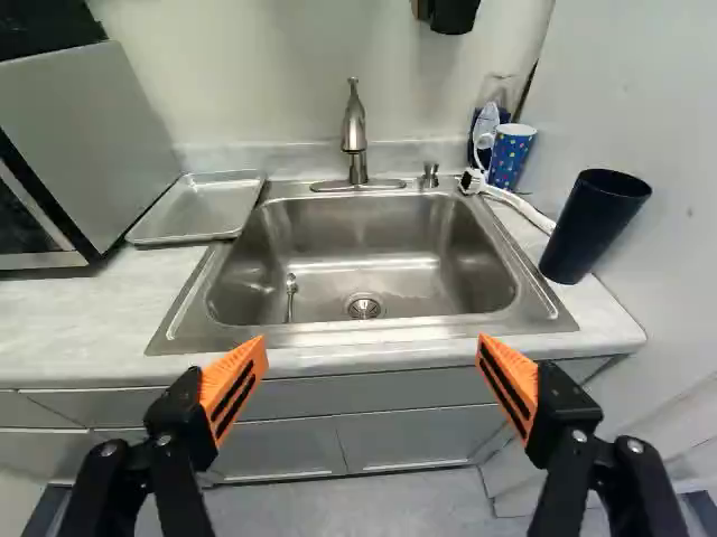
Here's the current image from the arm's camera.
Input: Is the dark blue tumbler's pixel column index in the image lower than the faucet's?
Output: No.
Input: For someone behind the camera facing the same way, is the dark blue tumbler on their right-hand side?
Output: Yes.
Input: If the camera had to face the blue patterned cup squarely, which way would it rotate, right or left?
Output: Right.
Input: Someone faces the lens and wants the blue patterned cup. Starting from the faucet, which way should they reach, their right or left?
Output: Left.
